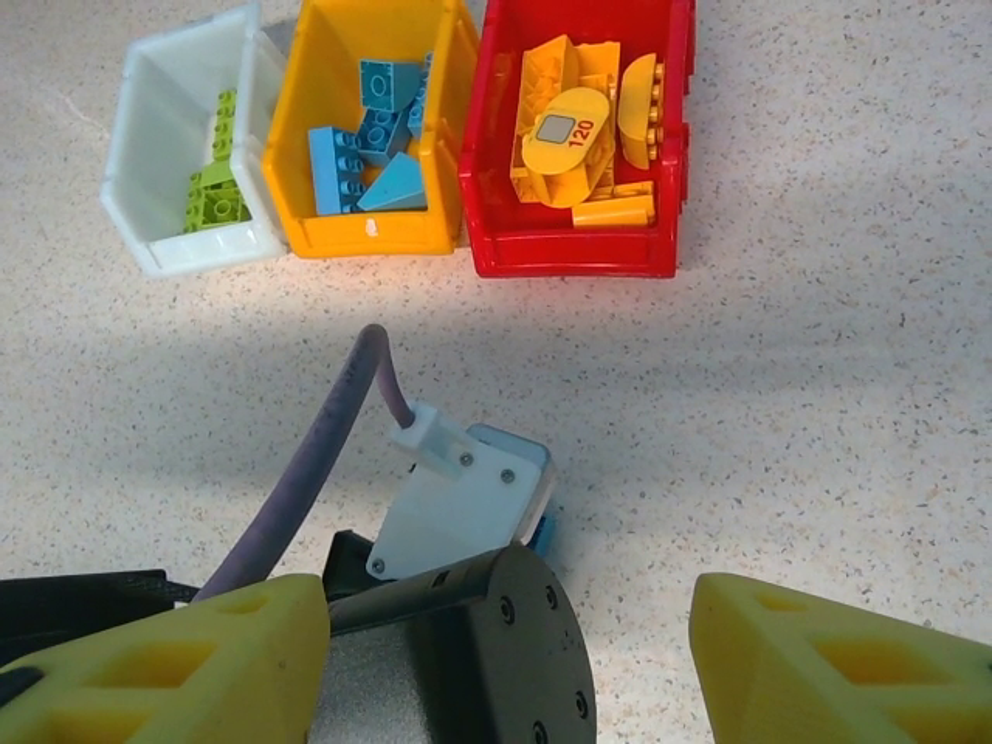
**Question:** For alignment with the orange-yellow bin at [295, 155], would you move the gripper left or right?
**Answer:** The orange-yellow bin at [295, 155]? left.

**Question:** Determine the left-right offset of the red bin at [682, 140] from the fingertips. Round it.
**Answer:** 9 cm right, roughly.

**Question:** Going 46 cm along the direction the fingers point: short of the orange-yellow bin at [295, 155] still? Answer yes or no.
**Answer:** no

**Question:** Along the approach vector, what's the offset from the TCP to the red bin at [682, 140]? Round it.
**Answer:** About 27 cm.

